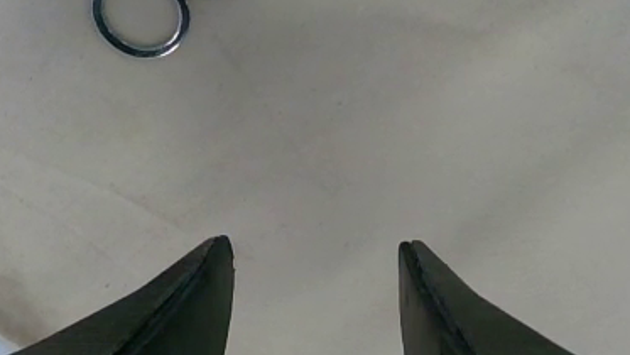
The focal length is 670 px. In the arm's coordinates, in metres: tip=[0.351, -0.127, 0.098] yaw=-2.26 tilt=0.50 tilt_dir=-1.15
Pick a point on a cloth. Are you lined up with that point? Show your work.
Cloth: pixel (573, 54)
Going straight down, the gripper lands at: (272, 127)
Error right in the image: about 0.108 m
Error up in the image: about 0.019 m
Image right, in the arm's axes = (cos(yaw), sin(yaw)) = (cos(-2.26), sin(-2.26)) = (-0.636, -0.772)
Image up, in the arm's axes = (-sin(yaw), cos(yaw)) = (0.772, -0.636)
Move = error right * image right + error up * image up = 0.108 * (-0.636, -0.772) + 0.019 * (0.772, -0.636) = (-0.054, -0.095) m
Target = tip + move = (0.351, -0.127) + (-0.054, -0.095) = (0.297, -0.222) m
Length of the move = sqrt((-0.054)^2 + (-0.095)^2) = 0.109 m
Lined up (within 0.02 m)? 0.109 >= 0.02, so no
